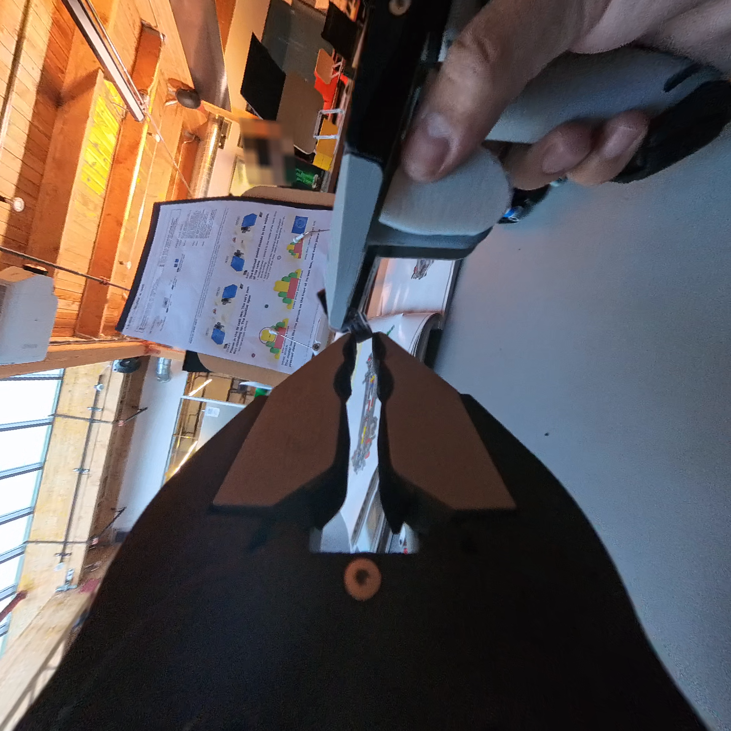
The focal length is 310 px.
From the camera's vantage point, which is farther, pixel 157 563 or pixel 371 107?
pixel 371 107

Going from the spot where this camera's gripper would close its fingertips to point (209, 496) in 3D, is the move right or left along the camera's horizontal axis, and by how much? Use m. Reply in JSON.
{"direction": "left", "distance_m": 0.033}

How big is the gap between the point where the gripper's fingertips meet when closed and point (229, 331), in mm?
443

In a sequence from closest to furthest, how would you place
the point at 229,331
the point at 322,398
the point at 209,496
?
the point at 209,496 < the point at 322,398 < the point at 229,331

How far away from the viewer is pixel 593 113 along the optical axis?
0.108 meters

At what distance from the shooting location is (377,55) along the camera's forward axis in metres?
0.088

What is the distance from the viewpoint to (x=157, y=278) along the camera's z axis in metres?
0.608

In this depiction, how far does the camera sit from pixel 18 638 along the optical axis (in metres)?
4.552

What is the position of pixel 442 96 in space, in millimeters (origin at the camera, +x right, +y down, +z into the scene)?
(23, -81, 93)

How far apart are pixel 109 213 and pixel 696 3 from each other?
20.709 feet

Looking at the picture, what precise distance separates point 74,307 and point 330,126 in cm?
481.8

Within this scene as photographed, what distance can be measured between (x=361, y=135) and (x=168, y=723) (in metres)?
0.134

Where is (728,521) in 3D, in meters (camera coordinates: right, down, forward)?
(0.117, 0.050, 0.099)

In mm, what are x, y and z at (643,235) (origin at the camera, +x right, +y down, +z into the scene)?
(129, -60, 142)

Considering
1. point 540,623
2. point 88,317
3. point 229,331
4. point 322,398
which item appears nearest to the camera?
point 540,623

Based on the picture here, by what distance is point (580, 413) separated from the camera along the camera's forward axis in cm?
15.0

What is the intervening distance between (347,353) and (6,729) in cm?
765.9

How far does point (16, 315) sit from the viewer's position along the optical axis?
228.3 centimetres

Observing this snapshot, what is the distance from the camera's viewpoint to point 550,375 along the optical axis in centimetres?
17.1

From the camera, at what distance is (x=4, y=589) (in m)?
4.919

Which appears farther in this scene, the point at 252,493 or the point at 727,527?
the point at 727,527

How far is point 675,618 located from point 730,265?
126 millimetres

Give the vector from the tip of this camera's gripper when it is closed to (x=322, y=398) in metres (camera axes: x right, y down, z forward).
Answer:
(-0.013, 0.025, -0.059)

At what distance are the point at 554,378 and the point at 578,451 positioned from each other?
0.040 m

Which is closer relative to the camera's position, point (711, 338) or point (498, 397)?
point (711, 338)

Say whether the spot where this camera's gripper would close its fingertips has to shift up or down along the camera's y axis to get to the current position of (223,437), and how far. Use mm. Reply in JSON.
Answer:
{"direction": "down", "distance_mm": 34}

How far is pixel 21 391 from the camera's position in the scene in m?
4.393
